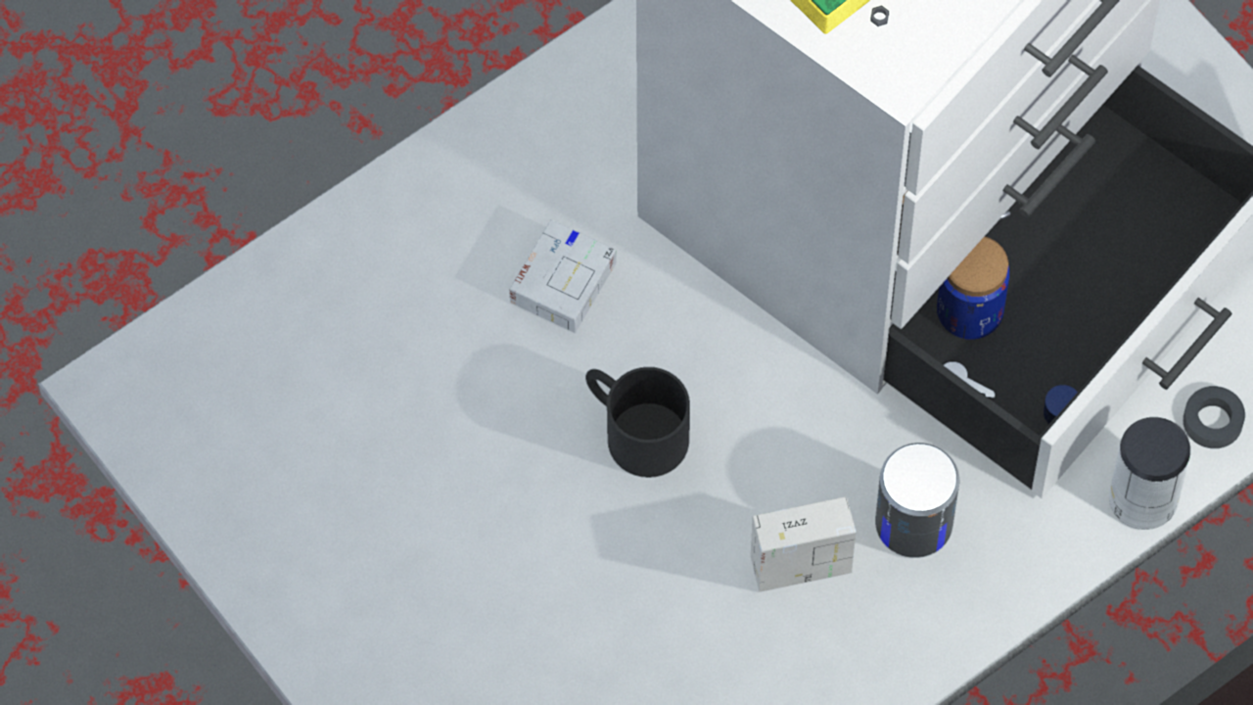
**Question:** Work out how far the jar located at 975,292 is from the camera's viewpoint. No need to be exact. Don't use digits.
**Answer:** Four hundred forty centimetres.

**Question:** How far back from the lens is the box located at 563,276? No need to be exact. Don't use digits.
**Answer:** Four hundred fifty-one centimetres.

**Question:** The can located at 916,499 — depth? No need to be exact. Don't use digits.
**Answer:** Four hundred thirty-two centimetres.

